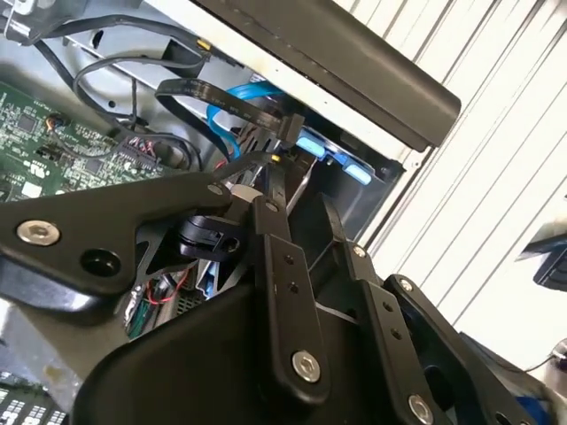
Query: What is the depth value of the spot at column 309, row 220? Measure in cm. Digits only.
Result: 15.1
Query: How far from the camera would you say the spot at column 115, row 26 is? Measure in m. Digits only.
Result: 0.212
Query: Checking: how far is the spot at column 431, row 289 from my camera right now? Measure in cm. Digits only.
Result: 41.8
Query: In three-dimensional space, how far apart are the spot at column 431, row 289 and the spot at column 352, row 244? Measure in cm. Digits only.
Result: 33.7
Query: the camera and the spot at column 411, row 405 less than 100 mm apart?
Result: Yes
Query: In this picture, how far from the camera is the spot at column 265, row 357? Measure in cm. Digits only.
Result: 6.8
